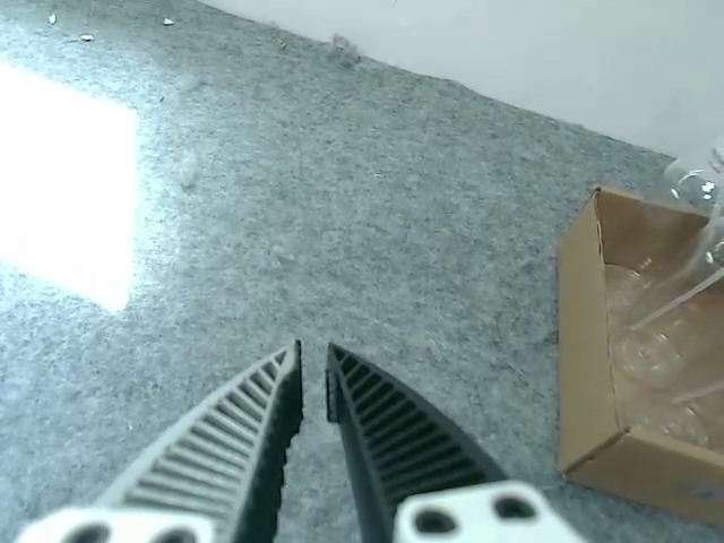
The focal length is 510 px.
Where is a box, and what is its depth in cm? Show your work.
Location: (586, 341)
Edges: (640, 199), (640, 502)
Size in pixels = 502 - 199 = 303 px
True size ≈ 17.4 cm
Depth = focal length × true size / size in pixels = 510 × 17.4 / 303 = 29.3 cm
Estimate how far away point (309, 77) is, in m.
0.502
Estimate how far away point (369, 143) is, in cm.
43.8
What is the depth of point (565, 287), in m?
0.331
